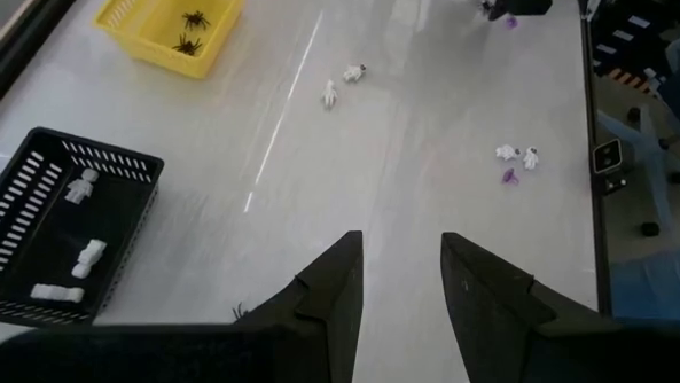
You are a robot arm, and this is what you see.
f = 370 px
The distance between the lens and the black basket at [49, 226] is 13.4 in.
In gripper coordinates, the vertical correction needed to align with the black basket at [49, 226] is 3.9 in down.
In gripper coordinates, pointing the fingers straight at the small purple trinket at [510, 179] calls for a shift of 7.1 in right and 4.4 in down.
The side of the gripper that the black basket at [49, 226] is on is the left.
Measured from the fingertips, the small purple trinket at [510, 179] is 17.1 in away.
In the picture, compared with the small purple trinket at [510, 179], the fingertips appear lower.
